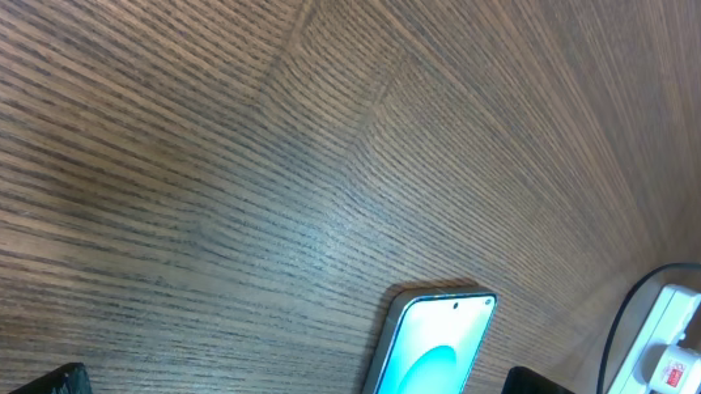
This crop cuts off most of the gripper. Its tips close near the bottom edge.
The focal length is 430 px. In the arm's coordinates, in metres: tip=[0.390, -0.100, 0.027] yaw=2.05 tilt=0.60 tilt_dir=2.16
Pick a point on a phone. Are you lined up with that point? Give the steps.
Phone: pixel (437, 321)
Where the gripper would land if lowered vertically: (221, 303)
Error right in the image ≈ 0.095 m
Error up in the image ≈ -0.037 m
Image right, in the arm's axes = (cos(yaw), sin(yaw)) = (cos(2.05), sin(2.05)) = (-0.461, 0.887)
Image up, in the arm's axes = (-sin(yaw), cos(yaw)) = (-0.887, -0.461)
Move = error right · image right + error up · image up = 0.095 · (-0.461, 0.887) + (-0.037) · (-0.887, -0.461) = (-0.011, 0.101) m
New position = tip + move = (0.390, -0.100) + (-0.011, 0.101) = (0.379, 0.001) m
Length of the move = √((-0.011)² + 0.101²) = 0.102 m
Lined up (within 0.02 m)? 0.102 ≥ 0.02, so no
